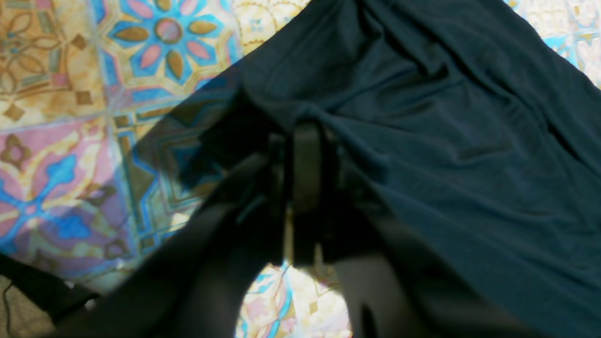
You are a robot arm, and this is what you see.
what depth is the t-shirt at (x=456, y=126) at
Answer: 31.7 centimetres
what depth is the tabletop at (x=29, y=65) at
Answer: 18.5 centimetres
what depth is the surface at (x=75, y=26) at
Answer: 19.6 centimetres
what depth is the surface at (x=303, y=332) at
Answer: 23.8 centimetres
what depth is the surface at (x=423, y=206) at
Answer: 27.2 centimetres
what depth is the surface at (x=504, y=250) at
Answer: 30.3 centimetres
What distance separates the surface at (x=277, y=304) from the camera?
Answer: 23.2 centimetres
